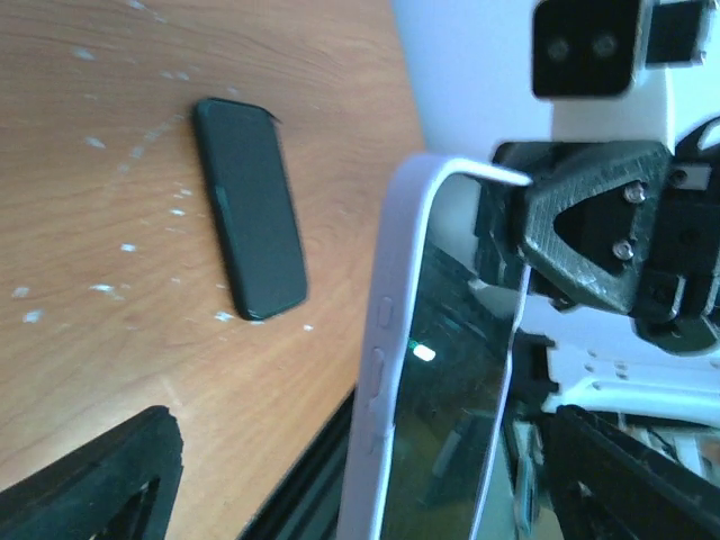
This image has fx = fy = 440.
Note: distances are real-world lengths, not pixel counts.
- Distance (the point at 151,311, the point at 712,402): 46.7 centimetres
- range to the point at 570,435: 8.1 centimetres
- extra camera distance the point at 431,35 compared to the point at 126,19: 42.8 centimetres
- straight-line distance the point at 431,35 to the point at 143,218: 59.7 centimetres
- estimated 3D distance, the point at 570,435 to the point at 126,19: 29.7 centimetres
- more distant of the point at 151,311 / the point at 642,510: the point at 151,311
